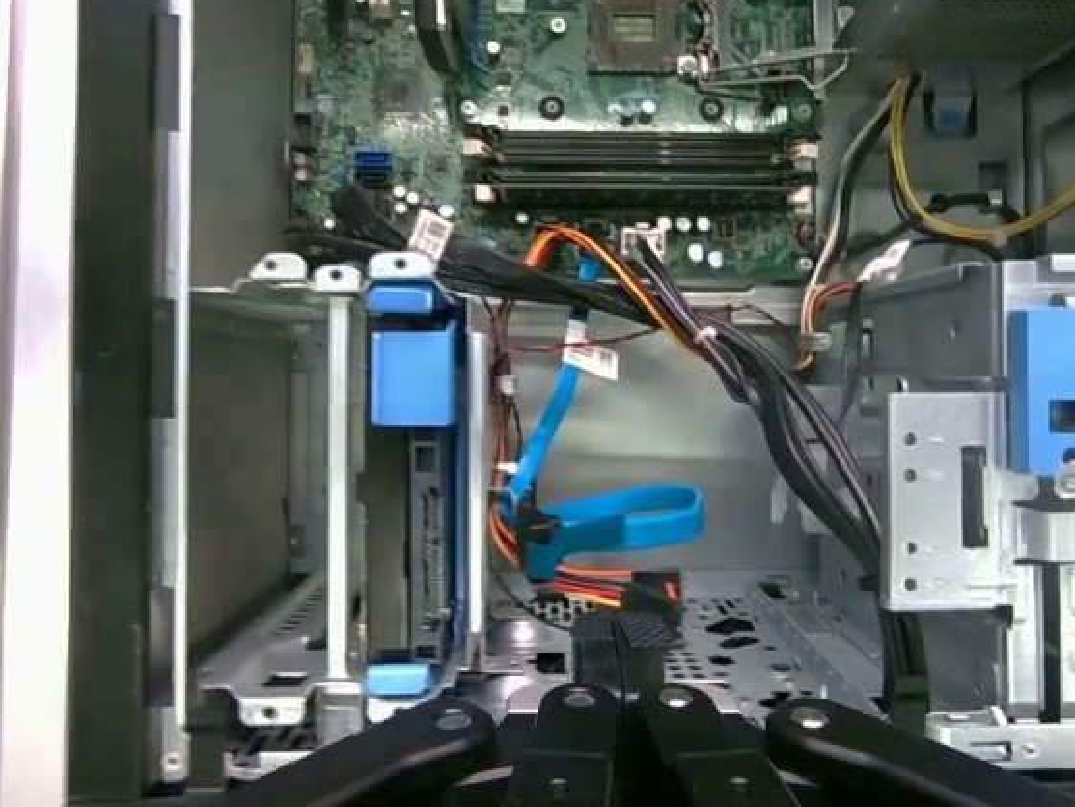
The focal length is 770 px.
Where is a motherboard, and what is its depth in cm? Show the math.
Location: (597, 55)
Edges: (296, 81), (828, 81)
Size in pixels = 828 - 296 = 532 px
Physical size ≈ 24.6 cm
Distance = focal length * physical size / size in pixels = 770 * 24.6 / 532 = 35.6 cm
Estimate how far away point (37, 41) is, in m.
0.372
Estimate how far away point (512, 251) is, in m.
0.356
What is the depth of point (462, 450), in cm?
22.7
